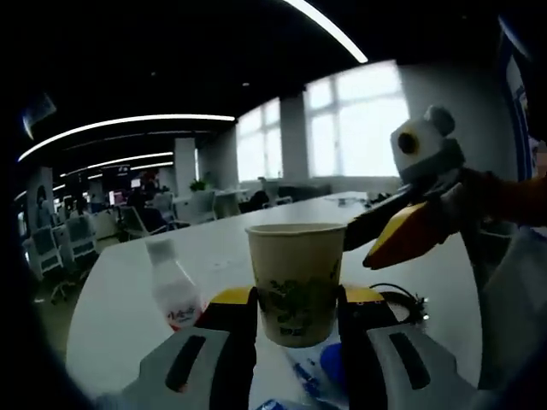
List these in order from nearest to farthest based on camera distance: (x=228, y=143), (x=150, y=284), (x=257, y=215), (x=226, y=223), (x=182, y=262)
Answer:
1. (x=150, y=284)
2. (x=182, y=262)
3. (x=226, y=223)
4. (x=257, y=215)
5. (x=228, y=143)

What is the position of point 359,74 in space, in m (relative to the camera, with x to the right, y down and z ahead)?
(0.997, -1.999, 1.985)

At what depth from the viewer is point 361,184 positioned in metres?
2.355

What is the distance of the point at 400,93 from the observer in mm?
1664

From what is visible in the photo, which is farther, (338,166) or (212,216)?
(338,166)

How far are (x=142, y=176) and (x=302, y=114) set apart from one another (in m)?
4.923

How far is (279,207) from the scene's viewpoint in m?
1.274

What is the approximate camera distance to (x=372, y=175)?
2232 mm

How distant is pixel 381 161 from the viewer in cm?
210.6

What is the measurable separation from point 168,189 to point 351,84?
5466 millimetres

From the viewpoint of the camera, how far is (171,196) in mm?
2433

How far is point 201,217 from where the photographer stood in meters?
2.304

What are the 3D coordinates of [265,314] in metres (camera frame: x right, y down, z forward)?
(-0.017, 0.066, 0.101)

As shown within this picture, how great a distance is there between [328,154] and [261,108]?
2022 millimetres

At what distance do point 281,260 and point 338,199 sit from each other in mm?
1409

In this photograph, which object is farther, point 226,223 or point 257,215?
point 257,215

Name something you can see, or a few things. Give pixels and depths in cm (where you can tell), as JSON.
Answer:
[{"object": "dark cable", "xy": [399, 301]}, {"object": "long white table", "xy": [224, 256], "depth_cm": 51.6}, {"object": "paper cup", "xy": [296, 281], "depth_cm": 8.9}, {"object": "small plastic bottle", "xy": [173, 290], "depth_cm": 13.9}]

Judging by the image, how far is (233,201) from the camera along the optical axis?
3061 millimetres
